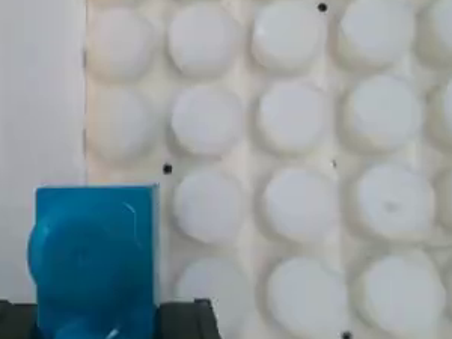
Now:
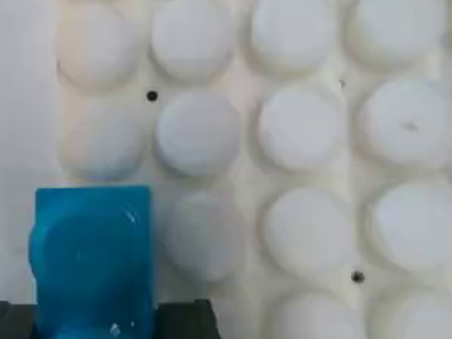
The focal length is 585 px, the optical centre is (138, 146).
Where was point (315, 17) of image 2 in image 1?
[312, 107]
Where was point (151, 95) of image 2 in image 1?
[167, 168]
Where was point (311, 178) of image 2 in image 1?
[307, 248]
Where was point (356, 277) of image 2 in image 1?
[345, 337]
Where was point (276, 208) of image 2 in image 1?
[276, 273]
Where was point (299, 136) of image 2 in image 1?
[297, 210]
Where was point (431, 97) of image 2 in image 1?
[411, 180]
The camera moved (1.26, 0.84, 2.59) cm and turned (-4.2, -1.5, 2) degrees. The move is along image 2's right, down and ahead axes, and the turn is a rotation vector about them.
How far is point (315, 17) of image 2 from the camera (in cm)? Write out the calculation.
In image 1: (312, 107)
Lens distortion: small
With the camera's turn undone = (312, 107) rotated by (4.2, 1.5, -2) degrees = (328, 57)
Disparity in y = 57 - 17 = 40 px
Pixels from centre = 57 - 146 = -89 px
Depth = (focal length × move down - pixels from centre × move ahead) / disparity = (585 × 0.84 - (-89) × 2.59) / 40 = (491.4 - (-230.51)) / 40 = 721.91 / 40 = 18.0 cm
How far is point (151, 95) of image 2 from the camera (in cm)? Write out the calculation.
In image 1: (167, 168)
Lens distortion: small
With the camera's turn undone = (167, 168) rotated by (4.2, 1.5, -2) degrees = (182, 124)
Disparity in x = 182 - 151 = 31 px
Pixels from centre = 182 - 138 = 44 px
Depth = (focal length × move right - pixels from centre × move ahead) / disparity = (585 × 1.26 - 44 × 2.59) / 31 = (737.1 - 113.96) / 31 = 623.14 / 31 = 20.1 cm
